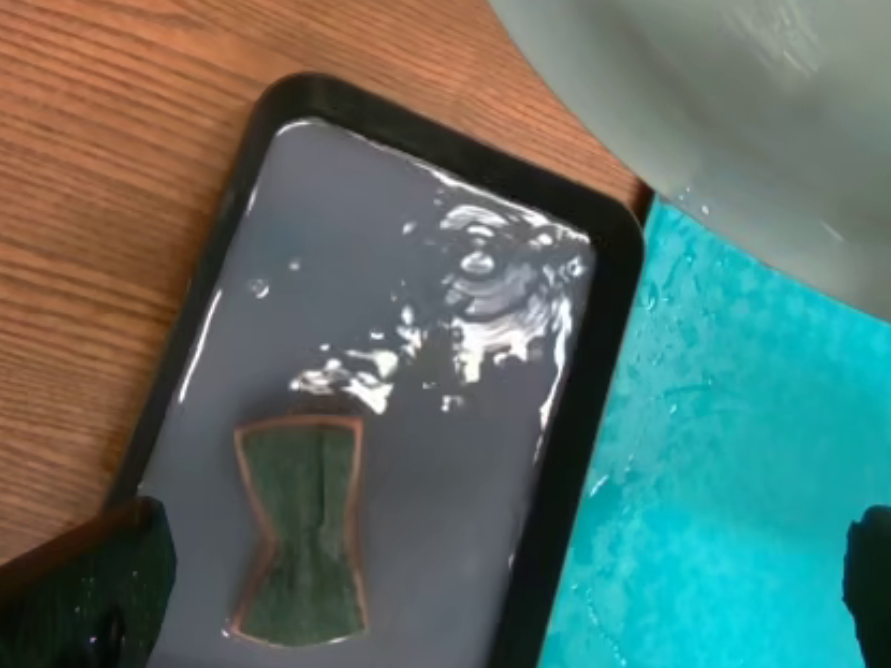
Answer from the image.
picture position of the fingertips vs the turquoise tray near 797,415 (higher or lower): Lower
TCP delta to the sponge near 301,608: Left by 8.6 cm, then down by 17.0 cm, then forward by 12.6 cm
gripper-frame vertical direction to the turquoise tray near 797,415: Down
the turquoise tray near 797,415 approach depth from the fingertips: 26.0 cm
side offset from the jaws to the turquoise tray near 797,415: Right by 16.5 cm
